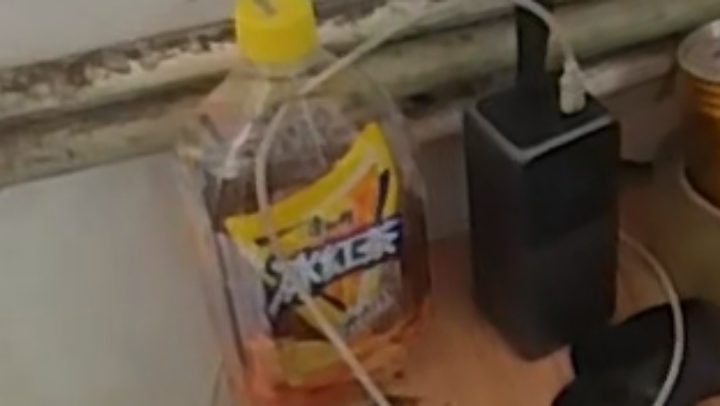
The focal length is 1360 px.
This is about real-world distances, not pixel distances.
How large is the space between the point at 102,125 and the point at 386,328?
15.3cm

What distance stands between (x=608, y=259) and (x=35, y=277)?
0.28 metres

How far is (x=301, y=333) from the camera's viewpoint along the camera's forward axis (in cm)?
59.2

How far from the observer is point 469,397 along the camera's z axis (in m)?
0.63

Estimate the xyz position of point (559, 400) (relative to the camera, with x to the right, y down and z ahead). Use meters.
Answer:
(0.092, 0.091, 0.626)

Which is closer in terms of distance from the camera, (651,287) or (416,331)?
(416,331)

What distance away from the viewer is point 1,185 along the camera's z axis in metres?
0.61

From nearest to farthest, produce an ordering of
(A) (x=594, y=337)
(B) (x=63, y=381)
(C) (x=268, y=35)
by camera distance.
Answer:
(C) (x=268, y=35)
(A) (x=594, y=337)
(B) (x=63, y=381)

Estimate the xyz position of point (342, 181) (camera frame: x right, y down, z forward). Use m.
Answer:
(-0.007, -0.009, 0.547)

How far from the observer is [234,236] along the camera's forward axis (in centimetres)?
54.6

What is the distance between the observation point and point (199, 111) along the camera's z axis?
0.59 metres

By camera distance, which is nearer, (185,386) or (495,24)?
(495,24)

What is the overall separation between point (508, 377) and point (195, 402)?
21.4 centimetres

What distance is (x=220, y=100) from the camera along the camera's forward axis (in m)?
0.59

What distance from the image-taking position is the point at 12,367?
2.390 feet

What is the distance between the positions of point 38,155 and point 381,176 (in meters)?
0.15

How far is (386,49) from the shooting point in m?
0.62

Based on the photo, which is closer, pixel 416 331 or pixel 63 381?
pixel 416 331

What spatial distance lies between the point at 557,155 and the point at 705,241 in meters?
0.12

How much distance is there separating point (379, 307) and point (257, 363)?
0.06m

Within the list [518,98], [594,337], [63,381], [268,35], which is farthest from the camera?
[63,381]

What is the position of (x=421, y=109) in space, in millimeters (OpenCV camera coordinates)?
(29, -45, 651)

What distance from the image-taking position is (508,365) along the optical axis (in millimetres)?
643
